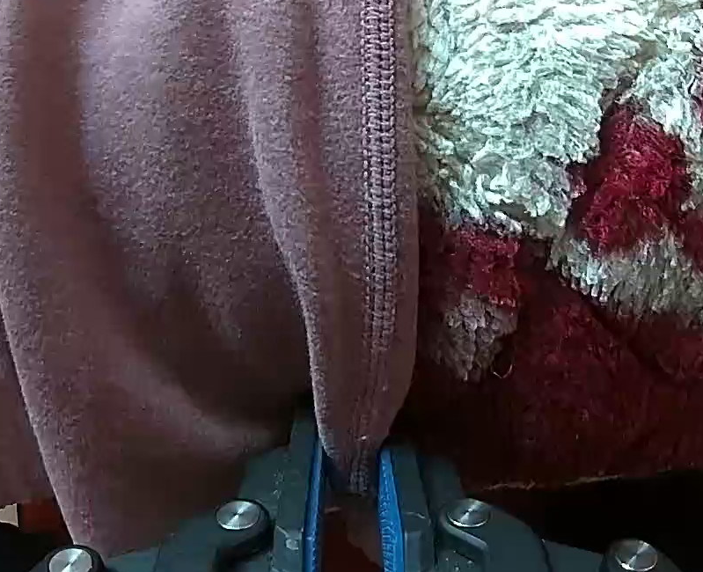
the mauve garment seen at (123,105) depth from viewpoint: 9.1 cm
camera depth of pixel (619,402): 10.1 cm
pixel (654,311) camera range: 8.8 cm
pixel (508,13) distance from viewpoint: 7.6 cm
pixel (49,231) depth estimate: 9.4 cm
